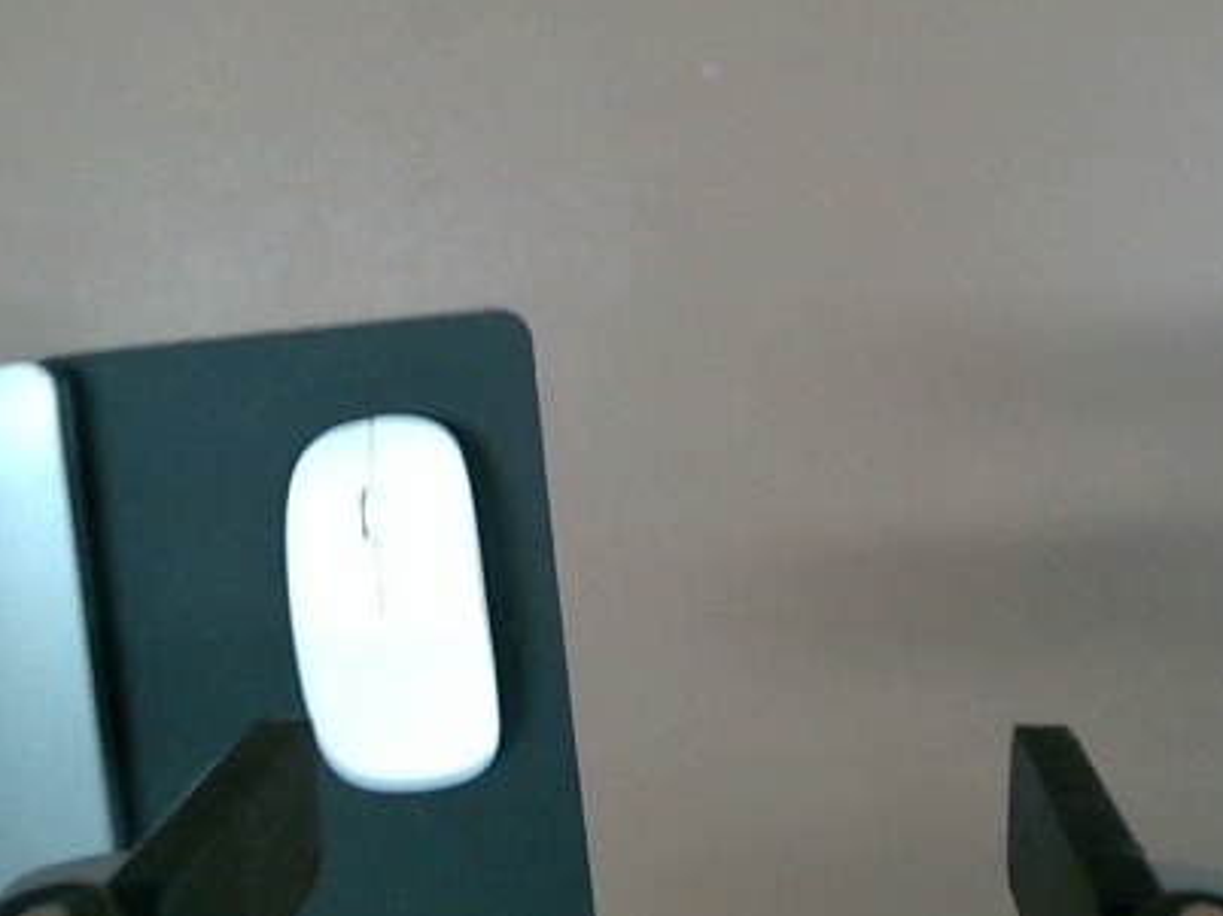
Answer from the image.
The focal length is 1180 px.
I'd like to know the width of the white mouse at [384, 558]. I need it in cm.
~5.9cm

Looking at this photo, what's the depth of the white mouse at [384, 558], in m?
~0.356m

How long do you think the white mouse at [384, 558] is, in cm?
~11.4cm

